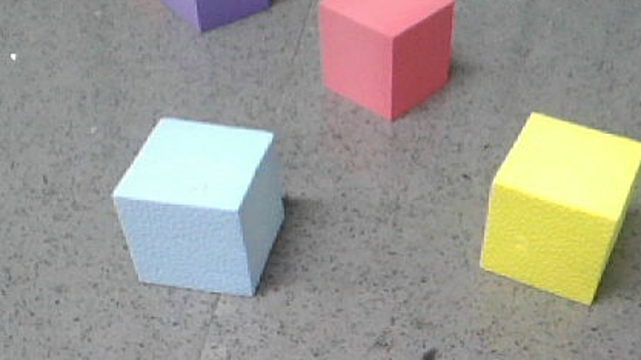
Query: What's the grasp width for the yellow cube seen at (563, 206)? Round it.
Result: roughly 0.06 m
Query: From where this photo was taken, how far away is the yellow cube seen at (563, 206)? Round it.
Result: roughly 0.35 m
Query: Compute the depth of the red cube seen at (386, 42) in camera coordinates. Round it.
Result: roughly 0.45 m
